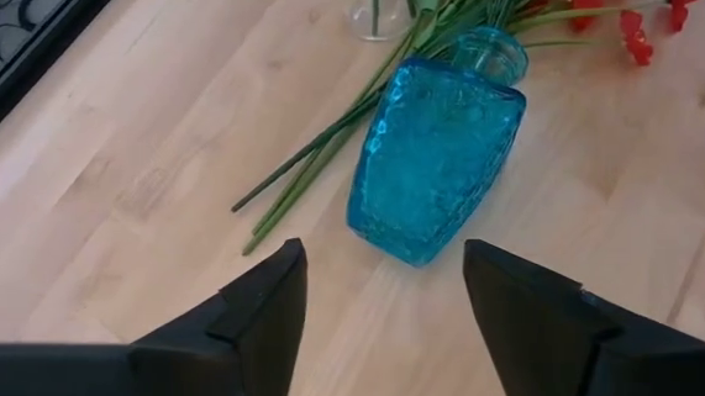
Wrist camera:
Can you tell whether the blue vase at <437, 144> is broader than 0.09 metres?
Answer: No.
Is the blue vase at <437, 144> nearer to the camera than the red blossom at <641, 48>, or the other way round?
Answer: The blue vase.
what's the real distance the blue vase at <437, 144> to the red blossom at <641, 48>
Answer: Roughly 16.3 centimetres.
